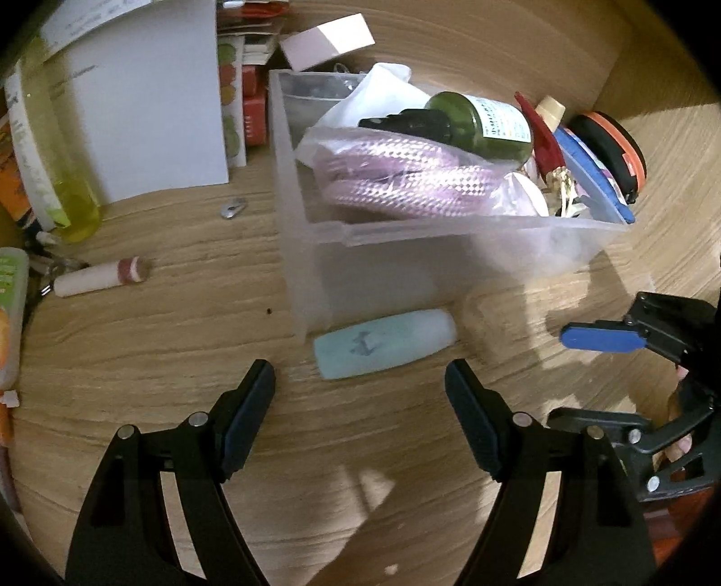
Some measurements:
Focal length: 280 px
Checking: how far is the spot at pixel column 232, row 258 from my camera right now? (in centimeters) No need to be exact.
15 cm.
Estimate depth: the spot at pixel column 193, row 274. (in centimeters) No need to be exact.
14 cm.
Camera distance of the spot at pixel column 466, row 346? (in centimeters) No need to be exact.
15 cm.
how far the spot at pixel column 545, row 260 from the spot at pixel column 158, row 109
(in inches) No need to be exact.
10 in.
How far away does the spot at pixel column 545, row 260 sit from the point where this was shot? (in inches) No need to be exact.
6 in.
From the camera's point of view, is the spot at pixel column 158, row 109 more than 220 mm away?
No.
